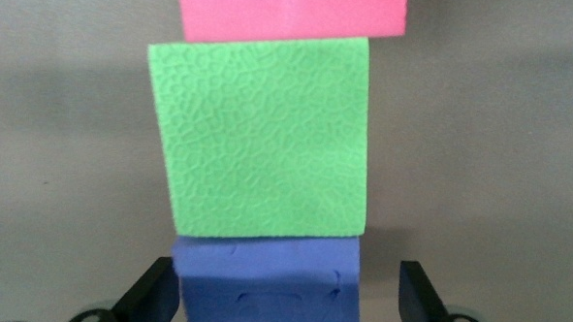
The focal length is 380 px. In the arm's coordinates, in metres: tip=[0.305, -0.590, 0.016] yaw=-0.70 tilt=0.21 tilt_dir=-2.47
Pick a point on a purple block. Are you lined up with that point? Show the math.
Purple block: pixel (272, 302)
Going straight down, the gripper lands at: (289, 279)
Error right in the image ≈ 0.000 m
Error up in the image ≈ 0.019 m (as if seen from straight overhead; perspective puts the point's pixel below the landing spot)
Image right, in the arm's axes = (cos(yaw), sin(yaw)) = (cos(-0.70), sin(-0.70)) = (0.765, -0.644)
Image up, in the arm's axes = (-sin(yaw), cos(yaw)) = (0.644, 0.765)
Move = error right × image right + error up × image up = 0.000 × (0.765, -0.644) + 0.019 × (0.644, 0.765) = (0.012, 0.015) m
New position = tip + move = (0.305, -0.590) + (0.012, 0.015) = (0.317, -0.575) m
Length of the move = √(0.012² + 0.015²) = 0.019 m
Lined up (within 0.02 m)? 0.019 < 0.02, so yes
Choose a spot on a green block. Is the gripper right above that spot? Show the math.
Green block: pixel (264, 118)
Going straight down, the gripper lands at: (289, 279)
Error right in the image ≈ 0.000 m
Error up in the image ≈ 0.081 m
Image right, in the arm's axes = (cos(yaw), sin(yaw)) = (cos(-0.70), sin(-0.70)) = (0.765, -0.644)
Image up, in the arm's axes = (-sin(yaw), cos(yaw)) = (0.644, 0.765)
Move = error right × image right + error up × image up = 0.000 × (0.765, -0.644) + 0.081 × (0.644, 0.765) = (0.052, 0.062) m
New position = tip + move = (0.305, -0.590) + (0.052, 0.062) = (0.357, -0.528) m
Length of the move = √(0.052² + 0.062²) = 0.081 m
Lined up (within 0.02 m)? 0.081 ≥ 0.02, so no
